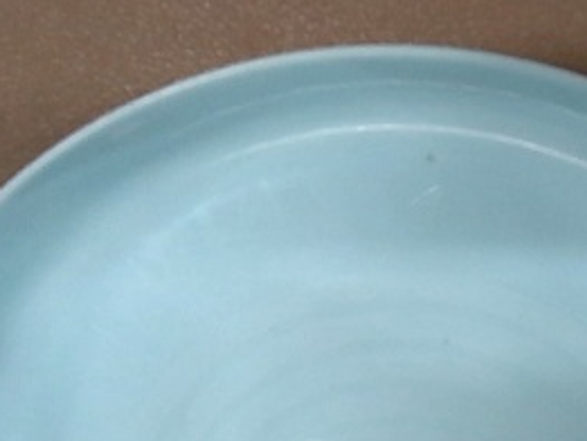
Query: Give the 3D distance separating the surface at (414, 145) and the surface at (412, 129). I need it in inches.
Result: 0.1
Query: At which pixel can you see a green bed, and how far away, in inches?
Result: green bed not visible
